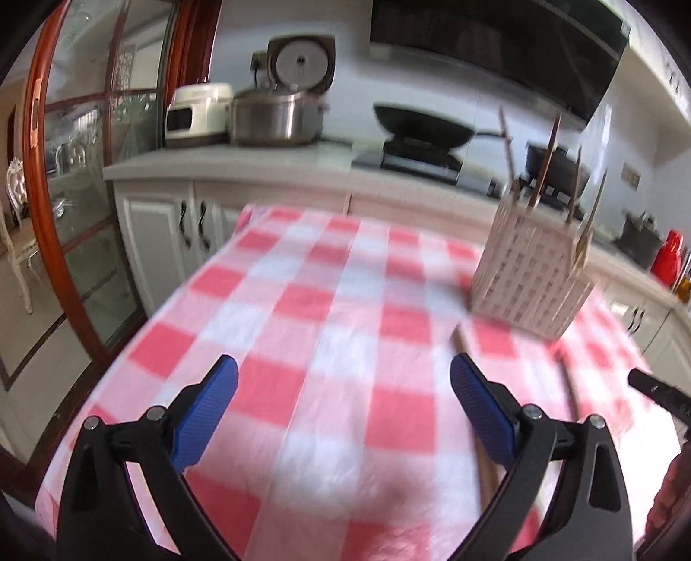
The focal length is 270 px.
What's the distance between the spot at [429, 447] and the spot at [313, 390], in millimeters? Roughly 103 mm
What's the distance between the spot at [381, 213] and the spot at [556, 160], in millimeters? Roughly 574 mm
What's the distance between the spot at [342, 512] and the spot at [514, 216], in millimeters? Roughly 297 mm
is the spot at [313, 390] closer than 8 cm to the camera No
